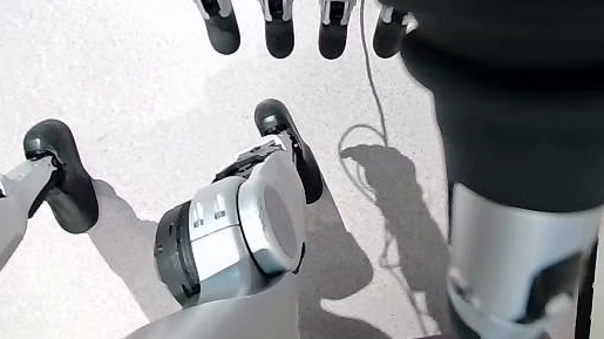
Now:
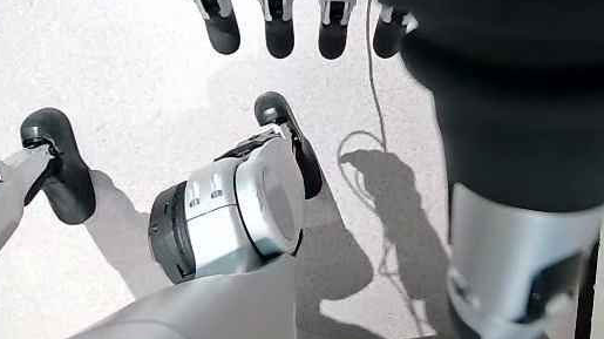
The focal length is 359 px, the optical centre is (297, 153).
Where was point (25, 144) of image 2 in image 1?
[28, 156]
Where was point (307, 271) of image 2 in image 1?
[309, 275]
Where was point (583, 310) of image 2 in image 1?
[583, 308]
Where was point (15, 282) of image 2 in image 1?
[21, 291]
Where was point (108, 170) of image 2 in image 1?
[110, 180]
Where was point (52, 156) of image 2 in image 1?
[55, 168]
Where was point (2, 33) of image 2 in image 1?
[3, 46]
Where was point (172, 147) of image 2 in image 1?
[174, 155]
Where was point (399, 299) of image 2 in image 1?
[400, 297]
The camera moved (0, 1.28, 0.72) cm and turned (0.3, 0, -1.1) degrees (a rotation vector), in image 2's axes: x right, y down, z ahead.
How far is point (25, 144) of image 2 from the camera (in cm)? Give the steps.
Match in image 1: (28, 156)
Lens distortion: small
With the camera's turn undone = (28, 156) rotated by (-0.3, 0, 1.1) degrees = (28, 153)
Parallax in y = 153 - 144 = 9 px, too small to triangulate
Depth: about 56.7 cm
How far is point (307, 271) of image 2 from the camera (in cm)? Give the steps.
Match in image 1: (309, 275)
Lens distortion: small
With the camera's turn undone = (309, 275) rotated by (-0.3, 0, 1.1) degrees = (307, 277)
Parallax in y = 277 - 271 = 6 px, too small to triangulate
Depth: about 63.7 cm
